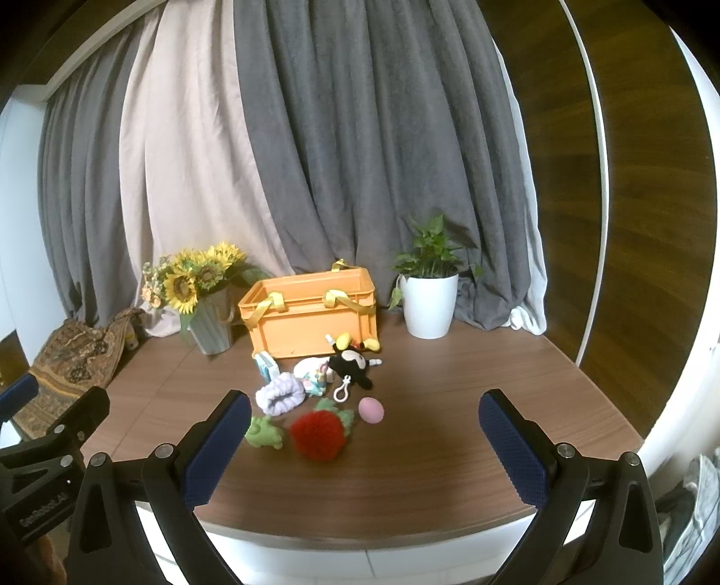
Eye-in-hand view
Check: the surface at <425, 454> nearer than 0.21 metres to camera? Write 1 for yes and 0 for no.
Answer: 0
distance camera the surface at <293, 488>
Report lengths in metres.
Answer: 0.308 metres
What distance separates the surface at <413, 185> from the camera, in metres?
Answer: 0.648 metres
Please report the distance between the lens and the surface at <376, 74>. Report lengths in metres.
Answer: 0.552 metres
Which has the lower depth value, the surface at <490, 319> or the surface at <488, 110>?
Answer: the surface at <488, 110>
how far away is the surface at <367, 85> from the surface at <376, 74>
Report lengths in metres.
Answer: 0.129 metres
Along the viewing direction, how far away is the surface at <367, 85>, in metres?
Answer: 0.494 metres
